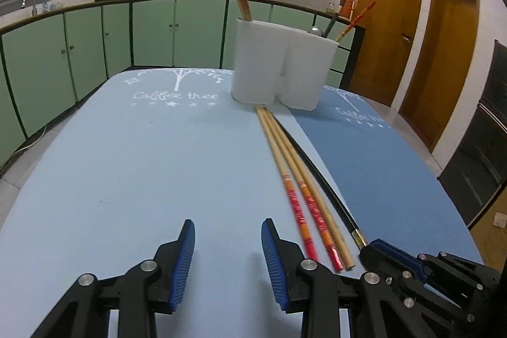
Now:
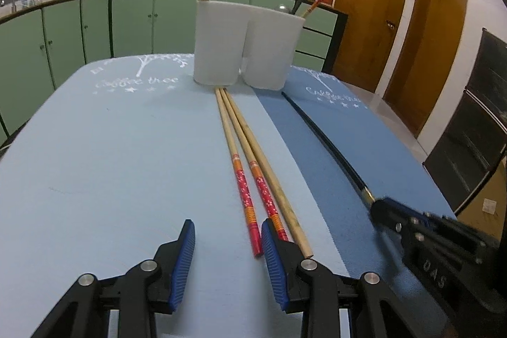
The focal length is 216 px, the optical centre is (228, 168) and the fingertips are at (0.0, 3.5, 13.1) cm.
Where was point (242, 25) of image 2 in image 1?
[282, 47]
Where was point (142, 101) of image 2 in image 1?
[183, 115]
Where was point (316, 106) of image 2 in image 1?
[345, 126]
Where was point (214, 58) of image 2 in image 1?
[254, 78]
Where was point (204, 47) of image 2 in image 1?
[245, 66]
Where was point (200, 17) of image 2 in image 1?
[242, 37]
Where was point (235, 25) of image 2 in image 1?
[276, 47]
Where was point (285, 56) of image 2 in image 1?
[320, 78]
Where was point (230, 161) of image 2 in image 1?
[279, 181]
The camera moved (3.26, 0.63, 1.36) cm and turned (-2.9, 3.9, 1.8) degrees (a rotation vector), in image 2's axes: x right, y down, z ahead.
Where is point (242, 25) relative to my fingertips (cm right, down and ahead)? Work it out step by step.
Same point in image 1: (282, 47)
Lens distortion: too large to triangulate
Depth ≈ 23.3 cm
Right of the camera ≈ 1.8 cm
Down from the camera ≈ -18.4 cm
Offset = (right, down, depth) − fingertips = (1.8, -18.4, 23.3) − (0.0, 3.5, 13.1) = (1.8, -21.9, 10.2) cm
Is that point where the fingertips would close? no
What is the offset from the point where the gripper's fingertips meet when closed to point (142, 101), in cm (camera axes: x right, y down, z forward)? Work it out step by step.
Same point in image 1: (183, 115)
Lens distortion: too large to triangulate
Depth ≈ 24.0 cm
Right of the camera ≈ -10.4 cm
Down from the camera ≈ -8.2 cm
Offset = (right, down, depth) − fingertips = (-10.4, -8.2, 24.0) − (0.0, 3.5, 13.1) = (-10.4, -11.7, 10.9) cm
Is that point where the fingertips would close? no
